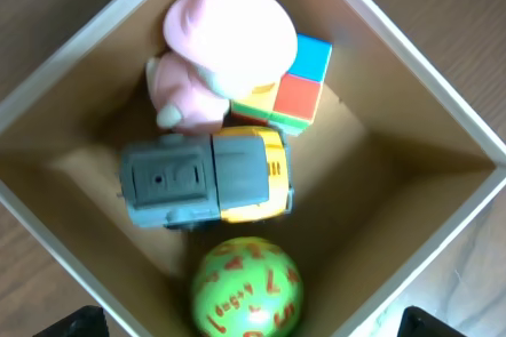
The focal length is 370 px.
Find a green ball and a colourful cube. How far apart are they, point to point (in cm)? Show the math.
Green ball: at (246, 285), depth ≈ 20.1 cm
Colourful cube: at (282, 103), depth ≈ 21.7 cm
Offset across the image ≈ 10.4 cm
Depth offset = 21.7 - 20.1 = 1.6 cm
Total distance = √(offset across the image² + depth offset²) = √(10.4² + 1.6²) = 10.5 cm
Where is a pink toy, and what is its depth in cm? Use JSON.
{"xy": [228, 25], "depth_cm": 17.3}
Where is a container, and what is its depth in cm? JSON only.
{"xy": [404, 165], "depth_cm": 26.8}
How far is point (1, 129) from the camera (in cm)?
17.1
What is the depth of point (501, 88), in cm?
28.0
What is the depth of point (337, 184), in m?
0.27
